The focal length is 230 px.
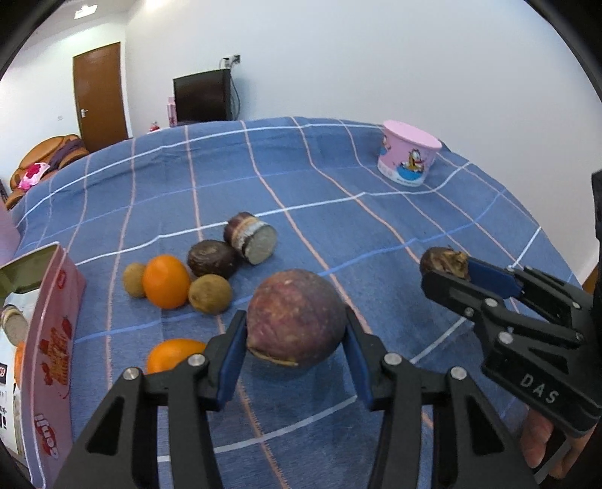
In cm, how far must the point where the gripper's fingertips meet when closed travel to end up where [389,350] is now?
6.8

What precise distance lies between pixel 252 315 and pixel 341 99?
1.19m

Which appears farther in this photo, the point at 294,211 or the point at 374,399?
the point at 294,211

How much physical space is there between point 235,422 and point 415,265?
18.7 centimetres

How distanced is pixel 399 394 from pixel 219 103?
167.9cm

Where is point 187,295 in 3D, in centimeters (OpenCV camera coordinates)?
(-7.3, 2.6, 14.3)

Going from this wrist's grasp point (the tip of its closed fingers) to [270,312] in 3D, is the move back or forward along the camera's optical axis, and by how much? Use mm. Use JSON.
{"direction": "back", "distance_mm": 38}

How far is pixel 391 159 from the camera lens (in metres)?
0.31

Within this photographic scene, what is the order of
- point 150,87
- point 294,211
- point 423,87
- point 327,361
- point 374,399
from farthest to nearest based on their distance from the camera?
point 150,87, point 423,87, point 294,211, point 327,361, point 374,399

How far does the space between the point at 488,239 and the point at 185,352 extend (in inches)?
14.30

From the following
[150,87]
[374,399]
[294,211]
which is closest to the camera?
[374,399]

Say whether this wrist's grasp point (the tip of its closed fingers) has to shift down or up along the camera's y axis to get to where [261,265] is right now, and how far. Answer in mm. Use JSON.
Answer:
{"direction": "up", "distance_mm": 29}

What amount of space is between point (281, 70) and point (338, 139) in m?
1.10

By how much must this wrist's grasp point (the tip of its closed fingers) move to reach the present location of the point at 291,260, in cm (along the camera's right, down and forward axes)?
(-0.2, -3.3, 5.8)

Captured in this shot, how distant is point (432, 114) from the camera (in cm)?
70.8

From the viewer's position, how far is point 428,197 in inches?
11.97

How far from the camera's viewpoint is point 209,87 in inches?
46.65

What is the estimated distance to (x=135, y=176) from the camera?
255 millimetres

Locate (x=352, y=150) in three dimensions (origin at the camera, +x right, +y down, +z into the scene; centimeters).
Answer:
(10.0, -18.5, 35.8)

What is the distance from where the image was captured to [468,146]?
679 millimetres

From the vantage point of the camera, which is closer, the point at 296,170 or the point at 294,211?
the point at 294,211

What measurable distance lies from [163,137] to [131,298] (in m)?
0.26

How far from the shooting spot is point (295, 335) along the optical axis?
0.291 feet

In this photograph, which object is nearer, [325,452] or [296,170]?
[325,452]

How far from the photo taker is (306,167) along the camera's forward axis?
324 mm

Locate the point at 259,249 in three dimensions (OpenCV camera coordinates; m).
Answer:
(-0.027, -0.006, 0.174)

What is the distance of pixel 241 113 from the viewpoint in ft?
4.45
